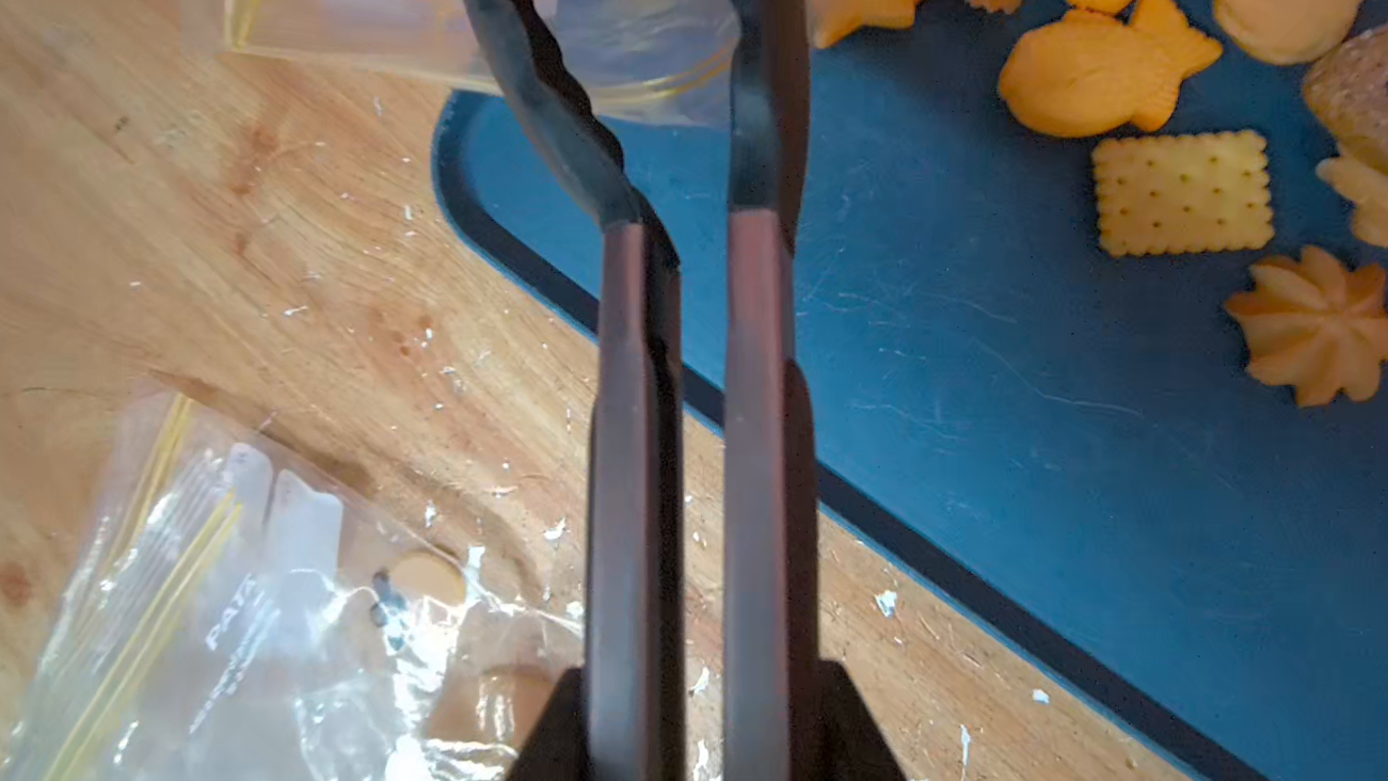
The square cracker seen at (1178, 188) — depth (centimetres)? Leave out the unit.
21.4
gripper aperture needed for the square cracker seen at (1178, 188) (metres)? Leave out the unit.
0.033
